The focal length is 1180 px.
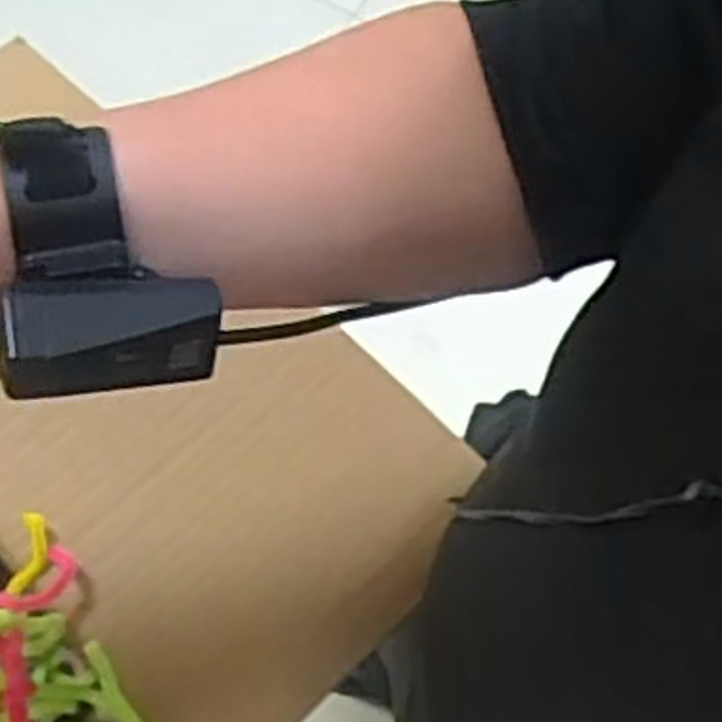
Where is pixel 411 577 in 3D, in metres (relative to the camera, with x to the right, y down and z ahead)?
(0.023, 0.104, 0.590)

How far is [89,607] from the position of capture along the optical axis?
54.8cm

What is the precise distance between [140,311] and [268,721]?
26.3cm

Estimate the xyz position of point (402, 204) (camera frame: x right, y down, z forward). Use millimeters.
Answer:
(13, -52, 392)

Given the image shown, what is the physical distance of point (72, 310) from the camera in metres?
0.350

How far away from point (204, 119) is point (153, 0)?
2.126 meters

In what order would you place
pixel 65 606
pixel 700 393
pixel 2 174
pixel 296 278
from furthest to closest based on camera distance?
pixel 65 606, pixel 296 278, pixel 2 174, pixel 700 393

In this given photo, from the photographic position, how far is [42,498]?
0.567 metres

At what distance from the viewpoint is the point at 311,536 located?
0.583 m

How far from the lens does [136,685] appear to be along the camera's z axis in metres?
0.539

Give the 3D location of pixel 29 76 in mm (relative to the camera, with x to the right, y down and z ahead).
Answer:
(-197, -170, 681)

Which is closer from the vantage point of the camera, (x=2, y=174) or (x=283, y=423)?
(x=2, y=174)

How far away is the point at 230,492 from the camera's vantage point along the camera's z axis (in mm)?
577

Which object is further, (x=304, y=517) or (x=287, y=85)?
(x=304, y=517)

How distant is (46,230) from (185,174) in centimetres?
4.9

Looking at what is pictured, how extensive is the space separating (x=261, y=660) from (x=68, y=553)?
0.103 m

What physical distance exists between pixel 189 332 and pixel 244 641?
238 millimetres

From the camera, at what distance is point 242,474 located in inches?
22.87

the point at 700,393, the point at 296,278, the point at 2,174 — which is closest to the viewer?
the point at 700,393

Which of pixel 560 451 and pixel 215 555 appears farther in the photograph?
pixel 215 555

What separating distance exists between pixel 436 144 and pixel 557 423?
9.7cm

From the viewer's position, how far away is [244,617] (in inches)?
22.15

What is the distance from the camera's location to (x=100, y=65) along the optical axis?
243.7cm
